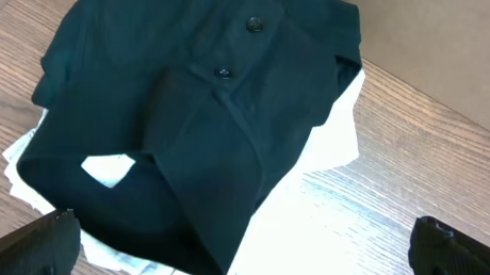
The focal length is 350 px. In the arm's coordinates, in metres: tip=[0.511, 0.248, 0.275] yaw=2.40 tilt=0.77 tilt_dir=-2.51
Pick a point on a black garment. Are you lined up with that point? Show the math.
Black garment: pixel (201, 63)
Going straight down, the gripper lands at: (207, 218)
Offset right in the picture ≈ -0.009 m
Offset up in the picture ≈ 0.095 m
Picture right, in the arm's axes = (cos(yaw), sin(yaw)) = (cos(2.40), sin(2.40)) = (-0.737, 0.675)
Picture up, in the arm's axes = (-sin(yaw), cos(yaw)) = (-0.675, -0.737)
Move = offset right × picture right + offset up × picture up = -0.009 × (-0.737, 0.675) + 0.095 × (-0.675, -0.737) = (-0.057, -0.076) m
Goal = tip + move = (0.511, 0.248) + (-0.057, -0.076) = (0.454, 0.172) m
Length of the move = √((-0.057)² + (-0.076)²) = 0.095 m
Lined up (within 0.02 m)? 0.095 ≥ 0.02, so no
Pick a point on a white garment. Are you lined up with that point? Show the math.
White garment: pixel (329, 149)
Going straight down, the gripper lands at: (207, 218)
Offset right in the picture ≈ 0.119 m
Offset up in the picture ≈ 0.061 m
Picture right, in the arm's axes = (cos(yaw), sin(yaw)) = (cos(2.40), sin(2.40)) = (-0.737, 0.675)
Picture up, in the arm's axes = (-sin(yaw), cos(yaw)) = (-0.675, -0.737)
Move = offset right × picture right + offset up × picture up = 0.119 × (-0.737, 0.675) + 0.061 × (-0.675, -0.737) = (-0.129, 0.035) m
Goal = tip + move = (0.511, 0.248) + (-0.129, 0.035) = (0.382, 0.283) m
Length of the move = √((-0.129)² + 0.035²) = 0.134 m
Lined up (within 0.02 m)? 0.134 ≥ 0.02, so no
